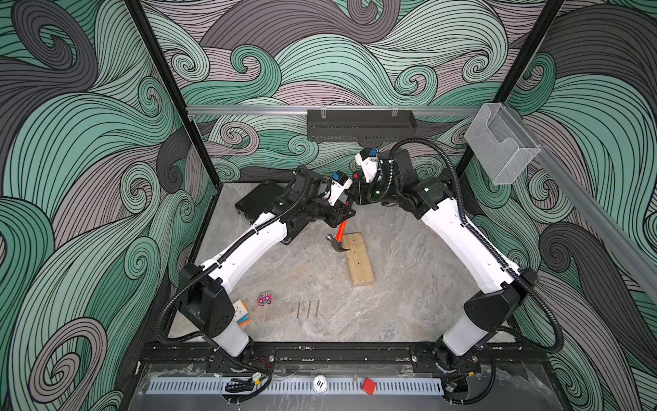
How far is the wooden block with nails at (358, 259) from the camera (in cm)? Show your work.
Actual size ≈ 20.4 cm
Edges: (352, 233), (364, 285)
Size in the image = sqrt((364 - 352)^2 + (285 - 233)^2) = 53 px
Focal length ≈ 250 px
Distance from the camera = focal length * actual size / size in the image = 250 * 20.4 / 53 = 96.2 cm
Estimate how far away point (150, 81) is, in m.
0.81
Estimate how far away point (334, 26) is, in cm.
76.7
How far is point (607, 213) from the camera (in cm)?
59.4
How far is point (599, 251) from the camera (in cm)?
61.7
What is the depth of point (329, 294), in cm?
88.0
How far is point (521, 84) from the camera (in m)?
0.85
